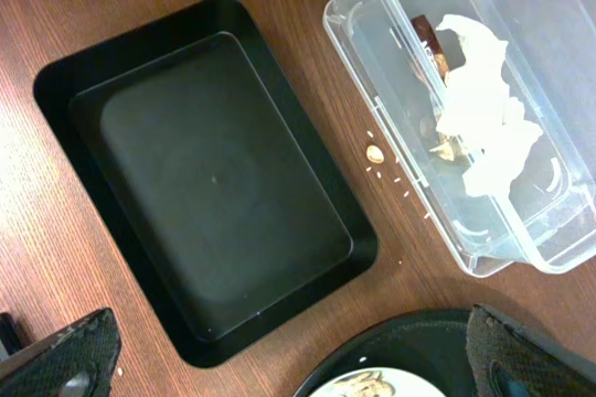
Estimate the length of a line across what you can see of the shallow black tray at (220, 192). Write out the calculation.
True span ≈ 28.0 cm
Opposite edges: (129, 32), (290, 317)
Span in pixels = √((290 − 129)² + (317 − 32)²) = 327 px
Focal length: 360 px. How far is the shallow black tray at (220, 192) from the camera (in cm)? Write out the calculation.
Depth = focal length × true span ÷ span in pixels = 360 × 28.0 ÷ 327 = 30.8 cm
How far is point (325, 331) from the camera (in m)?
0.335
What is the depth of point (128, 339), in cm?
30.2
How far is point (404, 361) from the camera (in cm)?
34.2
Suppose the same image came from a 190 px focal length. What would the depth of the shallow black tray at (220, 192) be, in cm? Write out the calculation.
Depth = focal length × true span ÷ span in pixels = 190 × 28.0 ÷ 327 = 16.3 cm
